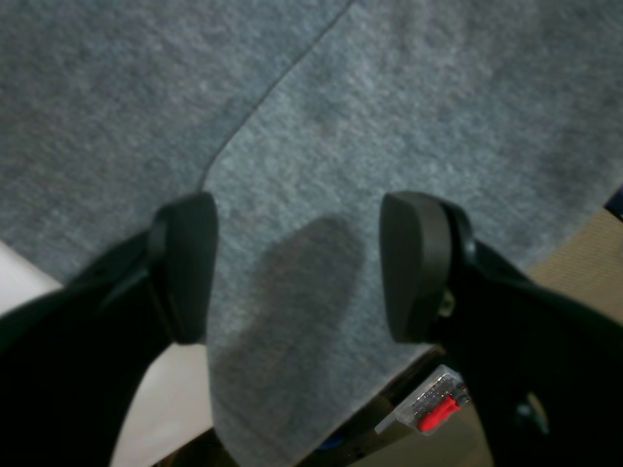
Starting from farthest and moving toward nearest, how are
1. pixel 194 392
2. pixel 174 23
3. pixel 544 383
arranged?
pixel 194 392 > pixel 174 23 > pixel 544 383

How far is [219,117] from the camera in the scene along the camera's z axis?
0.127 metres

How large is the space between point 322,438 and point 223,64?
146 millimetres

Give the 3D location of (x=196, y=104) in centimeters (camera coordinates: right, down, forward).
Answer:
(-4.1, -4.6, 12.5)

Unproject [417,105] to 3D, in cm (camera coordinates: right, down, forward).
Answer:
(3.7, -4.5, 12.4)

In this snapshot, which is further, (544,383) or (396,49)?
(396,49)

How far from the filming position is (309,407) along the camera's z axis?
0.140 metres

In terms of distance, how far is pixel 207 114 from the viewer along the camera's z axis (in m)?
0.126

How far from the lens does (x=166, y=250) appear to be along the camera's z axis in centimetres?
7.8

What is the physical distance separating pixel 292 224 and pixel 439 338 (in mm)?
67

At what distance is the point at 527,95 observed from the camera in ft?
0.393

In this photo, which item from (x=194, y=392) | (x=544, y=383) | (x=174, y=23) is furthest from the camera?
(x=194, y=392)

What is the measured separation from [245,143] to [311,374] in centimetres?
9.3

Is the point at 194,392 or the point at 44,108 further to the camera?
the point at 194,392

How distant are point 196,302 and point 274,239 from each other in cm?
4.8

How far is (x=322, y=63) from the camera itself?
0.118m

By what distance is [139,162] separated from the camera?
130 millimetres

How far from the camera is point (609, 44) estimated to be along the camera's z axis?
0.113 m

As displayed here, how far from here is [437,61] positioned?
0.118 m

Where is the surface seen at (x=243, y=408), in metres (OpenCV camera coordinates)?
(-0.027, 0.070, 0.139)

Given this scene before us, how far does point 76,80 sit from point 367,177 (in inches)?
4.17

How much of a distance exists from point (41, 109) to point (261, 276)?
0.316 ft
